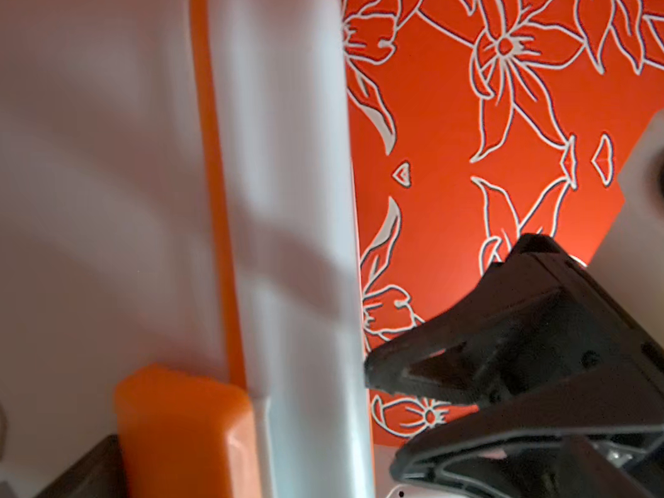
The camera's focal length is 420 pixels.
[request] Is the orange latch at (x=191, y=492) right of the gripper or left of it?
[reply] Confirmed: left.
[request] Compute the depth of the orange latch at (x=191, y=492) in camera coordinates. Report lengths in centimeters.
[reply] Its depth is about 7.7 centimeters.
